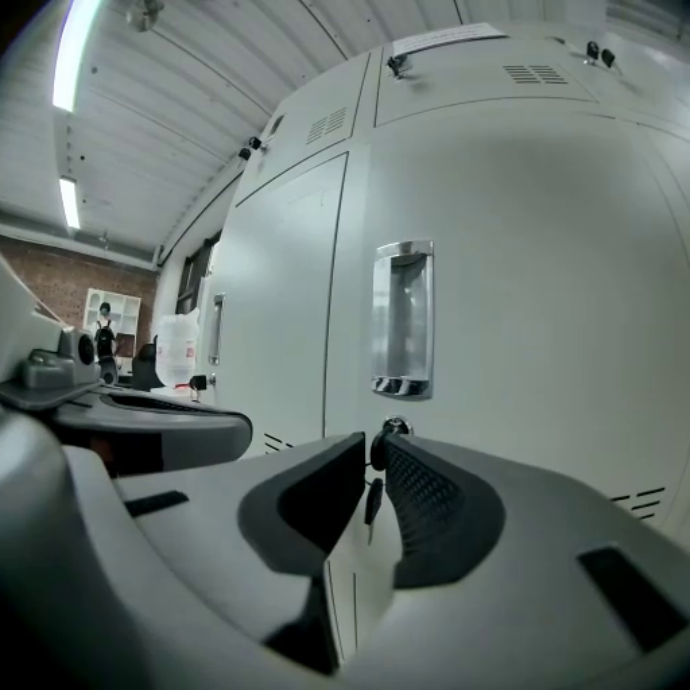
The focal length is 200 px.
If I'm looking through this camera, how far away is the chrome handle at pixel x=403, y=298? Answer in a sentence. It's roughly 14.1 cm from the lens.
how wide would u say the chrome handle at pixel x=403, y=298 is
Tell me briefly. roughly 4.3 cm
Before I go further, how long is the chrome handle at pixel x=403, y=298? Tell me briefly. Maybe 11.1 cm.
